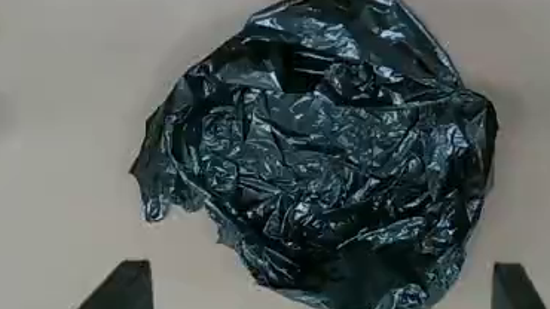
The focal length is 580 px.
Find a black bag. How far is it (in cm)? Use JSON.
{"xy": [329, 135], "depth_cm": 63.7}
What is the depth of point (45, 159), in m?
0.661
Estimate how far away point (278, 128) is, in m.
0.639
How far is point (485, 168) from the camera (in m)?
0.595
